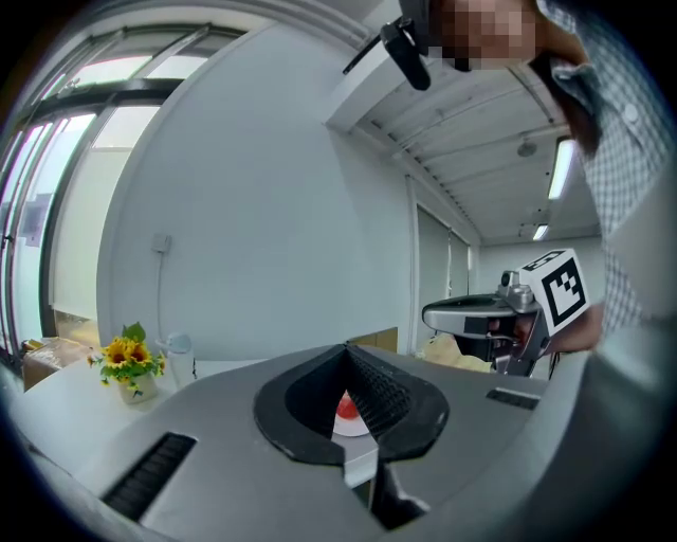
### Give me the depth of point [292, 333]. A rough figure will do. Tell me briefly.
It's about 837 millimeters away.

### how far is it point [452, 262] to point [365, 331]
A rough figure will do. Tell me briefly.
Straight line: 2647 millimeters.

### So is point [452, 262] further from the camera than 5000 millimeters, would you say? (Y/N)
N

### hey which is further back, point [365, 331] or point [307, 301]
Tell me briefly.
It's point [365, 331].

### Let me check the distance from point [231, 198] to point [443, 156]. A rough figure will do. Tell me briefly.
2184 millimeters or so.

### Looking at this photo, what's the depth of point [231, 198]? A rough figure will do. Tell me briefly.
The depth is 682 millimeters.

